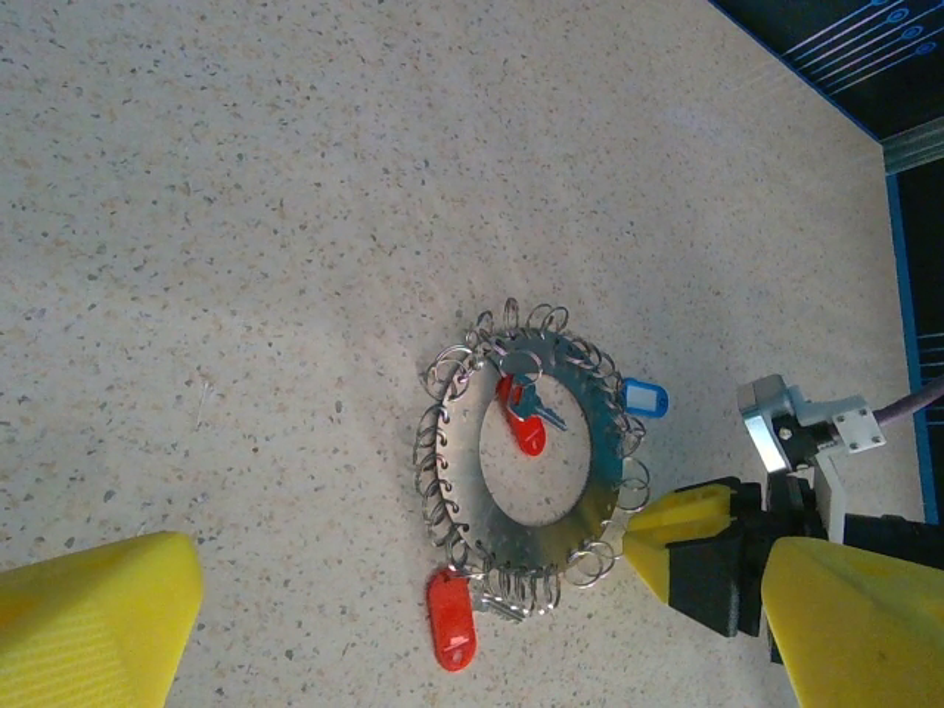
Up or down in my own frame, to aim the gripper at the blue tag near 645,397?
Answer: Down.
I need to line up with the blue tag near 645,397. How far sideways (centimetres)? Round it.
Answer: 11 centimetres to the right.
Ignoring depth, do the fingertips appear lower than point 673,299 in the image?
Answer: Yes.
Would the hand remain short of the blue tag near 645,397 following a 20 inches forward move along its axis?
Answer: No
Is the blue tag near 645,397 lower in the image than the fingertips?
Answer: No.
